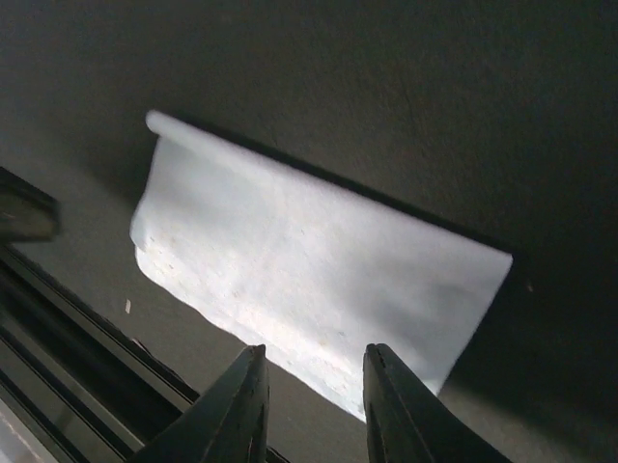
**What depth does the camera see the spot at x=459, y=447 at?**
5.1 cm

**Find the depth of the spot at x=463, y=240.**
10.8 cm

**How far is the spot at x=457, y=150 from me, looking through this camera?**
10.7 cm

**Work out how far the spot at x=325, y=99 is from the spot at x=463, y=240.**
6.2 cm

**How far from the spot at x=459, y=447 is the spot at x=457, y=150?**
8.0 cm

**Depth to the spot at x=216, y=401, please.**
6.3 cm

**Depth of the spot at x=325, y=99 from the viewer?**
12.3 cm

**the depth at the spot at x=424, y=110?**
11.0 cm

